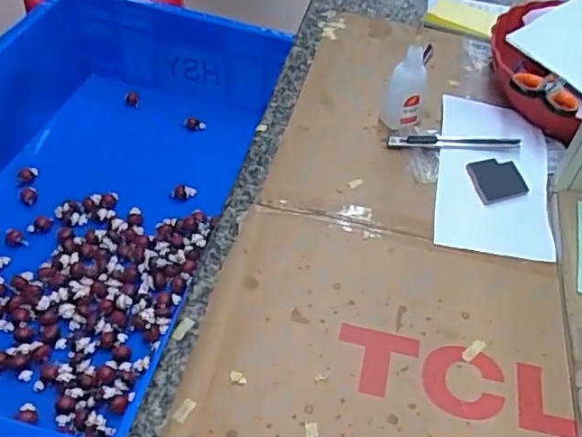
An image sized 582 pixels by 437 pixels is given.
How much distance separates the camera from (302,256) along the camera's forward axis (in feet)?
1.468

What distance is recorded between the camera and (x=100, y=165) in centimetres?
119.1

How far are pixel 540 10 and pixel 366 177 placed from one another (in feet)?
1.098

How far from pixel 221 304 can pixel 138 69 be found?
0.730m

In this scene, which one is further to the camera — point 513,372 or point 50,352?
point 50,352

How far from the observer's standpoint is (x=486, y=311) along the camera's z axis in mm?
421

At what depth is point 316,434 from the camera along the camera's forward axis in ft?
1.153

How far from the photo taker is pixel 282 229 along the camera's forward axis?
18.53 inches

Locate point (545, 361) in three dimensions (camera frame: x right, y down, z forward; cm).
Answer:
(18.7, 10.5, 39.9)

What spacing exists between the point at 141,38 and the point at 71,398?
61.1 cm

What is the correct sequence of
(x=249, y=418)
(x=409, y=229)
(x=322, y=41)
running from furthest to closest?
(x=322, y=41) > (x=409, y=229) > (x=249, y=418)

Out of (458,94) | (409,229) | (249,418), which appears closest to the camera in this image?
(249,418)

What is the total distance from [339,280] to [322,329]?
0.144ft

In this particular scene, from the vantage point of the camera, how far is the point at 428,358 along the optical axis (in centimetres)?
39.4

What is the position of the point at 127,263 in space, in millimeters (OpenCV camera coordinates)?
(-206, 58, 746)

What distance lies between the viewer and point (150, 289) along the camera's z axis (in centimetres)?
71.6

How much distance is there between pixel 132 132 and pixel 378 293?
82.8 cm

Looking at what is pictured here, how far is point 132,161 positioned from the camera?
117.9 centimetres

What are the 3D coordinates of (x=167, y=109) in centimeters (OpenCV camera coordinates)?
(-22.3, -19.7, 107.8)

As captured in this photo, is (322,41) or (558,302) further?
(322,41)

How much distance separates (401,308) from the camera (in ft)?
1.383

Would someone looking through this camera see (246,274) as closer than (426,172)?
Yes

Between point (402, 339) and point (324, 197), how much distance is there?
14.6 centimetres
